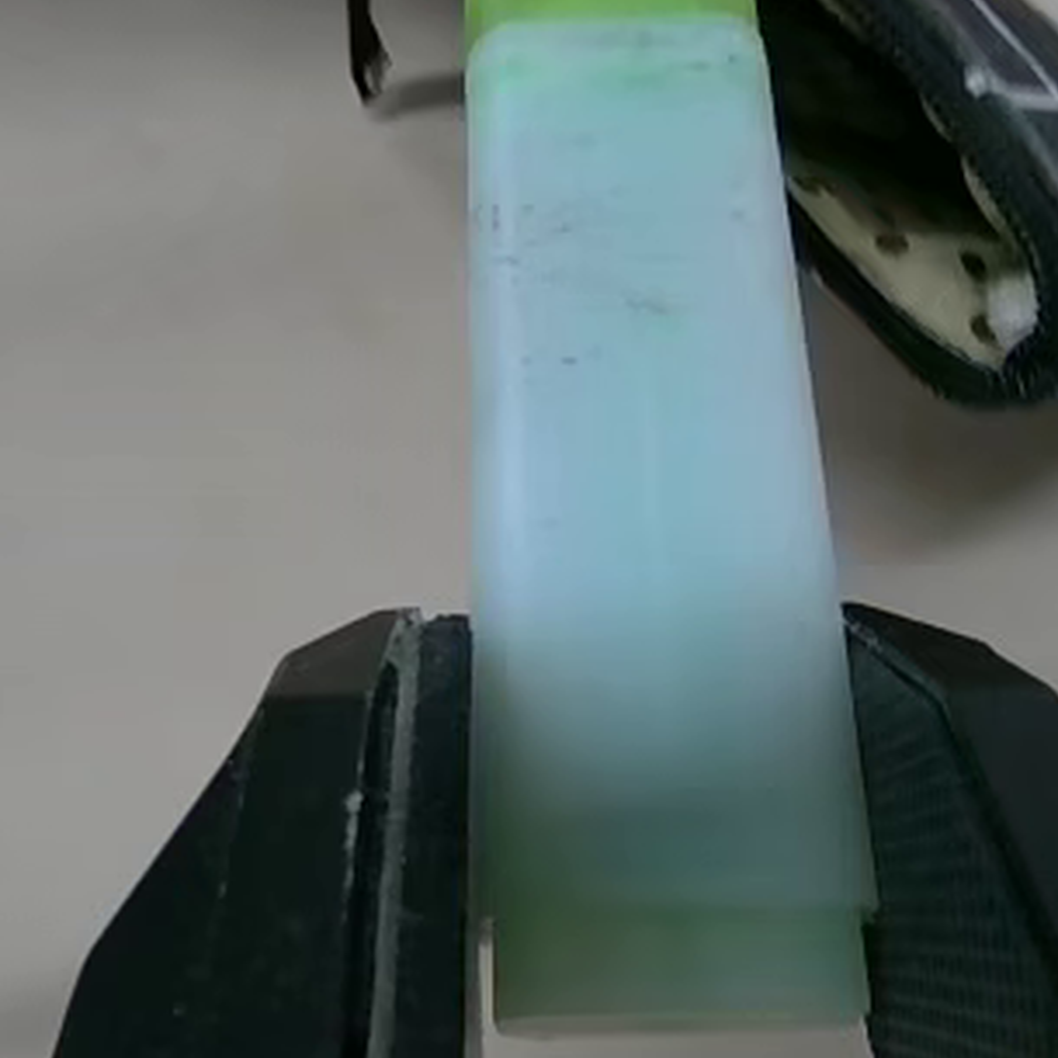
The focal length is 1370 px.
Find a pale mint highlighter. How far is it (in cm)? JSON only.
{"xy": [671, 823], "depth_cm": 8.1}
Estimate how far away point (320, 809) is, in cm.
6.9
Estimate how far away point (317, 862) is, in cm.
6.6
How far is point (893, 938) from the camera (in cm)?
7.8
